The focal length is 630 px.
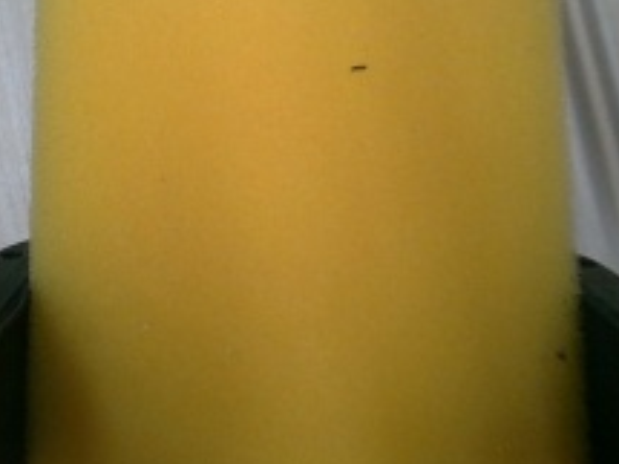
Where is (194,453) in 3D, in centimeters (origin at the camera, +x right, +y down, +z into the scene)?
(-1.3, 2.5, 6.9)

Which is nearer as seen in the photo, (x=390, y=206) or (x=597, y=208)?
(x=390, y=206)

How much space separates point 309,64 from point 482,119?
0.020 meters

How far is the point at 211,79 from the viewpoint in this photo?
0.070m

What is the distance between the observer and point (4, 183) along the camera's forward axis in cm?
14.3

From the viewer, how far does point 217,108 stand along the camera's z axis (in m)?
0.069

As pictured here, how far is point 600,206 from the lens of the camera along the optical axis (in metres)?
0.152

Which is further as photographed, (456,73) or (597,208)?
(597,208)

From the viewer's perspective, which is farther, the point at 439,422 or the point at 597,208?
the point at 597,208

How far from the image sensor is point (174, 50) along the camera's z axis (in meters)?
0.070

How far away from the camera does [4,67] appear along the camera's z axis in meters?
0.146

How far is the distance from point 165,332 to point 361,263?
0.076 ft

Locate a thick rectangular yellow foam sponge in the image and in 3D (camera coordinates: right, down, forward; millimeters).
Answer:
[303, 240], at (-1, 1, 69)

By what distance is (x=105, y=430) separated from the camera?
7.0cm

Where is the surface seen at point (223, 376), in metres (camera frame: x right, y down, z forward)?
(-0.010, 0.016, 0.069)

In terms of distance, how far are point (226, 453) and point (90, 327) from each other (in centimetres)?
2.1

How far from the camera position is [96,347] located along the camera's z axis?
0.230 feet
